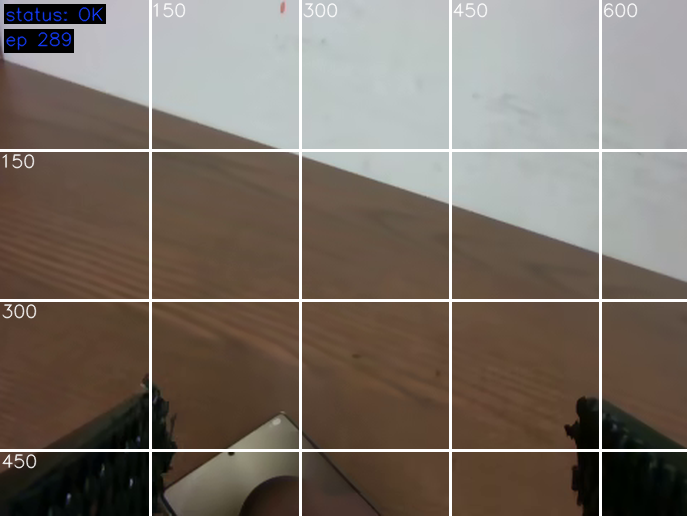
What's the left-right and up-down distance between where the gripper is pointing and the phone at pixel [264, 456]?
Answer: 0.064 meters to the left, then 0.132 meters down
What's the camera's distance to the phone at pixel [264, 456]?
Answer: roughly 0.248 meters
